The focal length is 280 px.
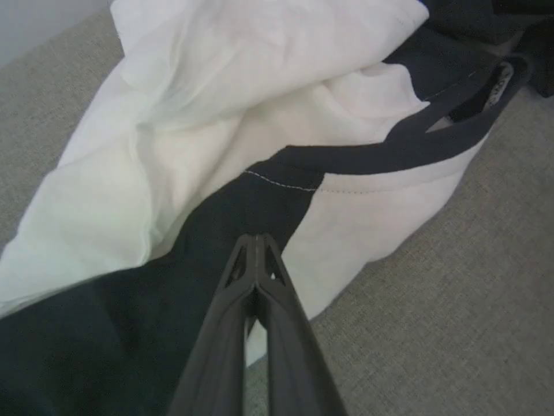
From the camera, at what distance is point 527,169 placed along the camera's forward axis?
0.561 ft

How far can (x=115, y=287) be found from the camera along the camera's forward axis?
0.411 ft

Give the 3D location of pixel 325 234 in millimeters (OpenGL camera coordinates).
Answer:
(23, -13, -139)

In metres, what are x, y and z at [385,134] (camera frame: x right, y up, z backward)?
(0.060, 0.041, -0.161)

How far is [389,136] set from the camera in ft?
0.524

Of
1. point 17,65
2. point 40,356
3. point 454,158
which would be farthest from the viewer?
point 17,65

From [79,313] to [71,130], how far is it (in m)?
0.115

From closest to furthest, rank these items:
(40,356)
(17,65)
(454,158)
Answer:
(40,356)
(454,158)
(17,65)

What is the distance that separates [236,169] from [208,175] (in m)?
0.016

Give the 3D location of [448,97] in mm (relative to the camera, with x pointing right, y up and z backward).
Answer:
(99, 64, -167)

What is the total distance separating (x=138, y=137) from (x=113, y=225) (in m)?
0.041

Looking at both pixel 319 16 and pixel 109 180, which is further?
pixel 319 16

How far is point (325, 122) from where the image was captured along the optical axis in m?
0.162

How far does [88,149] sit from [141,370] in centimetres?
10.3

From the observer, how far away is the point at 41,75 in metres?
0.197

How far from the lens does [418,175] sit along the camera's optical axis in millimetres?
146

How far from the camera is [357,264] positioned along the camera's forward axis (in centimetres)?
14.1

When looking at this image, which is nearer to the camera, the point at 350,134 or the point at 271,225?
the point at 271,225

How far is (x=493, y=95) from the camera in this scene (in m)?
0.162

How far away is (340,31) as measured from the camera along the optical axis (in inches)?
6.06

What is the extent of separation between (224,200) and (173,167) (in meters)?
0.028

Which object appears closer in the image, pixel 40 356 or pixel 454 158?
pixel 40 356

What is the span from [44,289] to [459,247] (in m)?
0.199
